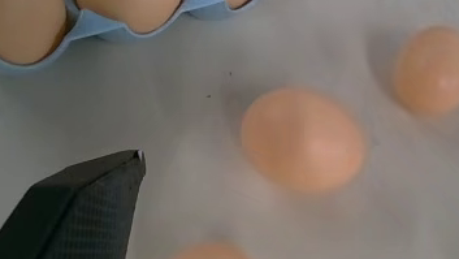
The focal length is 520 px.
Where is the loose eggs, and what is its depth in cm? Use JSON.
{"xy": [302, 139], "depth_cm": 17.1}
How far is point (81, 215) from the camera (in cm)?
7.1
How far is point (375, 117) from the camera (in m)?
0.24
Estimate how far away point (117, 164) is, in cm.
9.2
